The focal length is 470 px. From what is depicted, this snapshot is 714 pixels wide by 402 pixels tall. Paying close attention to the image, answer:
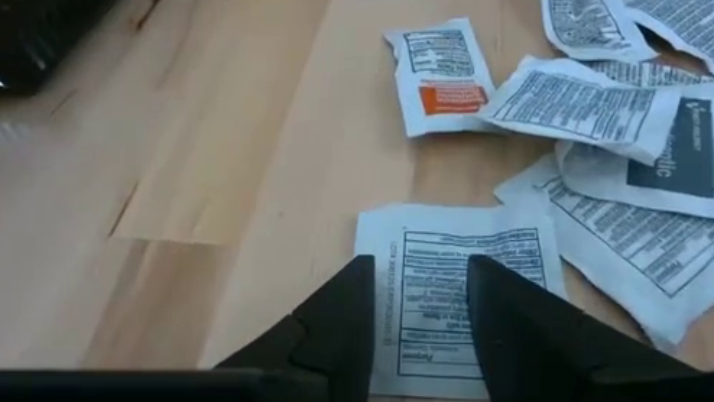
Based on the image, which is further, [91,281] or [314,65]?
[314,65]

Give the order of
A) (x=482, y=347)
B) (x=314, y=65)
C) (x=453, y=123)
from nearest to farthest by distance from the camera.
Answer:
(x=482, y=347)
(x=453, y=123)
(x=314, y=65)

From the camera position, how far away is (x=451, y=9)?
0.184 meters

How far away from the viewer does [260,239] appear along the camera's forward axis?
0.416 feet

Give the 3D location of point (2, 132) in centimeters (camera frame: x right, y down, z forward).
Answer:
(-12.3, -2.4, 16.7)

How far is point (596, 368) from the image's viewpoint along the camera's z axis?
0.057 metres

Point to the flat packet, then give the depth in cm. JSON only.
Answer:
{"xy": [425, 240], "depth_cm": 11.9}

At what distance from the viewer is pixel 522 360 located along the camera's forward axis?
0.074m

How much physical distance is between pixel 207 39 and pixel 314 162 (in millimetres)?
85

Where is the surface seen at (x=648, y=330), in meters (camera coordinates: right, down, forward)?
(0.064, 0.028, 0.099)

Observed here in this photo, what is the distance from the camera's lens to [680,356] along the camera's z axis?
0.095 meters

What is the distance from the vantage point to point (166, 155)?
15.1 cm

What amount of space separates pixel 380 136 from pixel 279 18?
3.26 inches

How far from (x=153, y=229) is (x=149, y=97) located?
6.1 cm

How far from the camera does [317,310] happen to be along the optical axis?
0.077 meters

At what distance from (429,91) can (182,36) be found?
0.107m

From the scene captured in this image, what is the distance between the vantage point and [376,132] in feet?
0.480

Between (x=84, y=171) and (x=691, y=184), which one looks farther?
(x=84, y=171)
